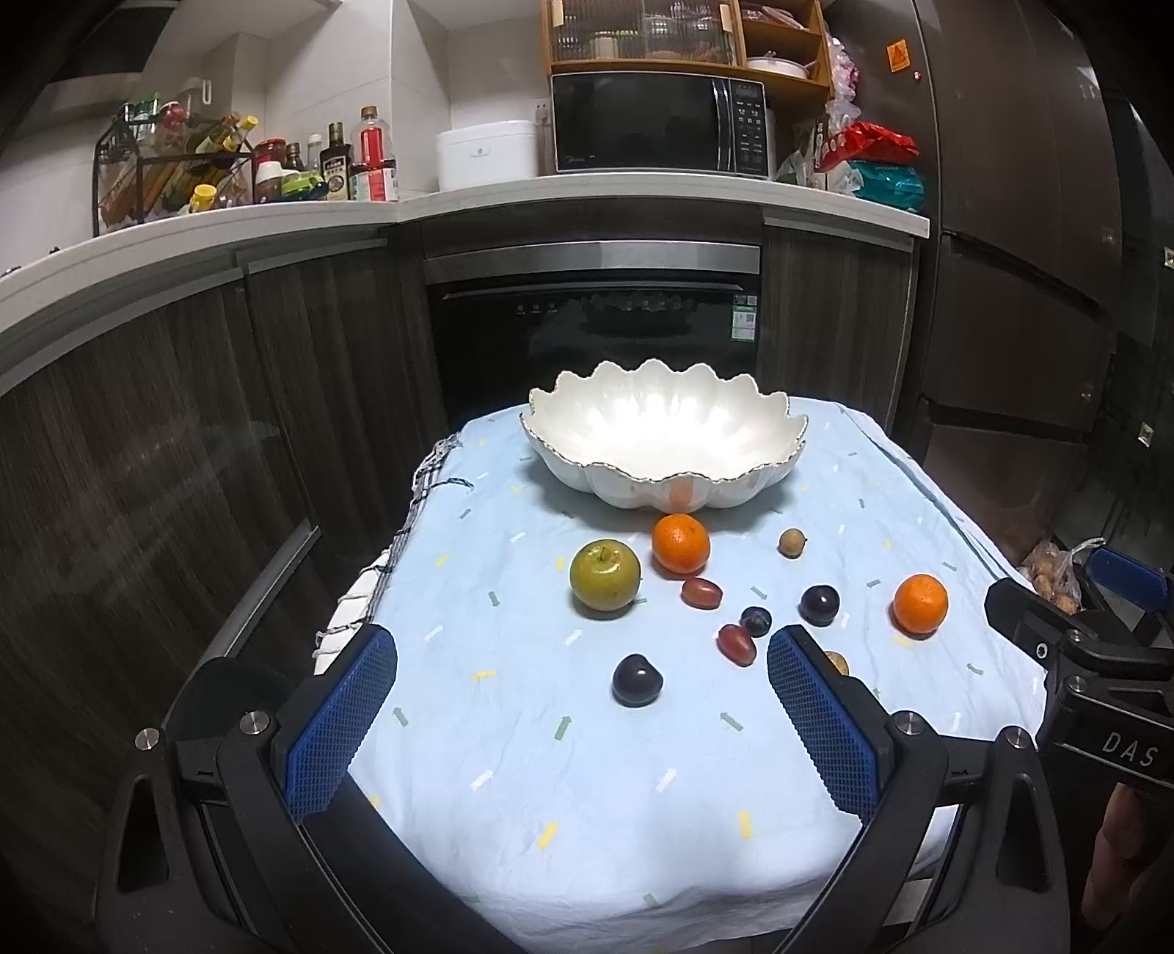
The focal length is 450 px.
(1) In the real world, how wide is the green fruit seen at (605, 571)? Tell me briefly.
Solution: Around 4.6 centimeters, I'd say.
(2) Which is further off, the green fruit seen at (605, 571) or the pale blue cloth seen at (654, 796)? Answer in a sentence.
Solution: It's the green fruit.
(3) What is the distance between the camera and the white scalloped bowl seen at (674, 442)? Answer in a sentence.
Solution: The camera is 49.6 centimeters from the white scalloped bowl seen at (674, 442).
